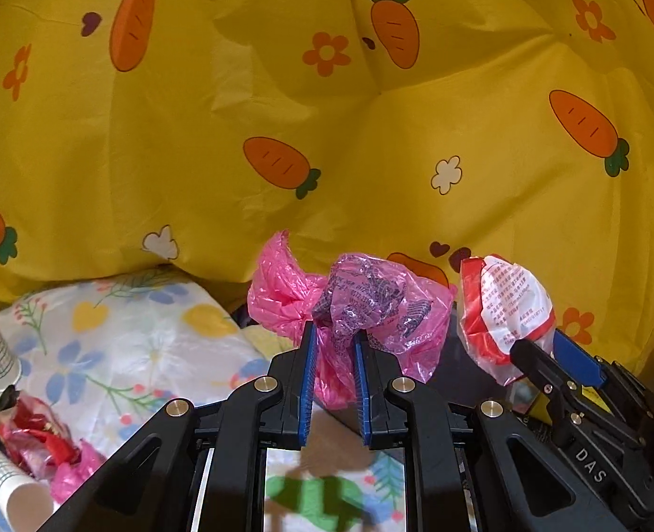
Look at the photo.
Estimate the camera's range to the spot at pixel (407,252).
A) 41.3 in
B) 14.2 in
C) 28.9 in
D) 20.2 in

D) 20.2 in

Which of the spot at pixel (104,376) or the spot at pixel (144,209) is the shorter distance from the camera?
A) the spot at pixel (144,209)
B) the spot at pixel (104,376)

B) the spot at pixel (104,376)

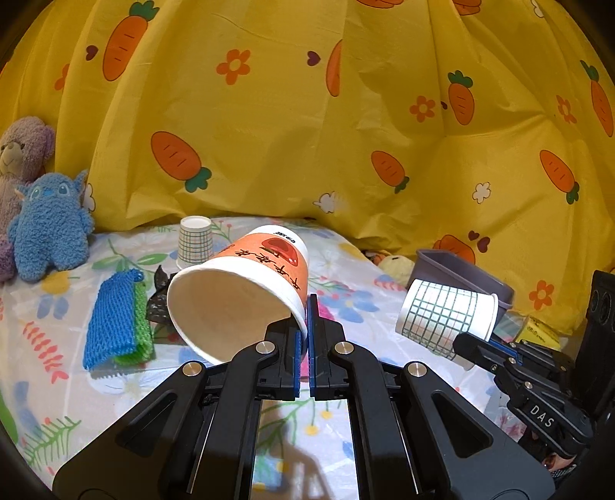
Estimate the camera's range to the spot at pixel (208,114).
A) 15.7 in
B) 29.8 in
C) 8.3 in
D) 4.4 in

A) 15.7 in

Which of the spot at pixel (359,359) or the spot at pixel (456,105) is the shorter distance from the camera?
A) the spot at pixel (456,105)
B) the spot at pixel (359,359)

B) the spot at pixel (359,359)

